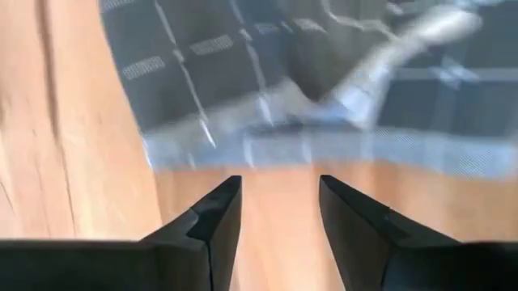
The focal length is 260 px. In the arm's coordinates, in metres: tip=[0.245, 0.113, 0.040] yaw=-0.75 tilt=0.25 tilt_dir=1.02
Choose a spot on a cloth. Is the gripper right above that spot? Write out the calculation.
Cloth: pixel (231, 65)
Spot straight below the gripper: (280, 168)
Offset right in the image ≈ -0.027 m
Offset up in the image ≈ 0.057 m
Image right, in the arm's axes = (cos(yaw), sin(yaw)) = (cos(-0.75), sin(-0.75)) = (0.732, -0.682)
Image up, in the arm's axes = (-sin(yaw), cos(yaw)) = (0.682, 0.732)
Move = offset right · image right + offset up · image up = -0.027 · (0.732, -0.682) + 0.057 · (0.682, 0.732) = (0.019, 0.060) m
New position = tip + move = (0.245, 0.113) + (0.019, 0.060) = (0.264, 0.173) m
Distance to move = √(0.019² + 0.060²) = 0.063 m
Lined up (within 0.02 m)? 0.063 ≥ 0.02, so no
